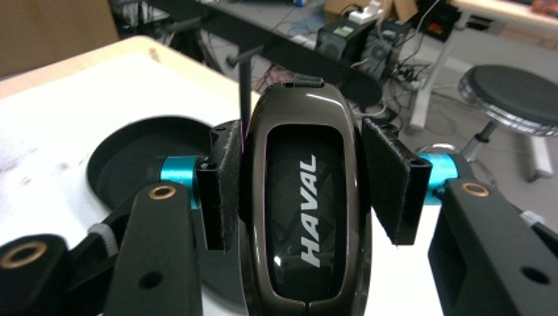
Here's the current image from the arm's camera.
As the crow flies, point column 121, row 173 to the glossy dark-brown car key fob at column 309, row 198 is 0.315 m.
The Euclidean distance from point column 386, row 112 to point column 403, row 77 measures 0.411 m.
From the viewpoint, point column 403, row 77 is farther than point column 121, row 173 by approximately 1.459 m.
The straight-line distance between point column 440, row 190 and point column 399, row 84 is 1.886 m.
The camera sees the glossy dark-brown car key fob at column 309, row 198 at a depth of 0.096 m.
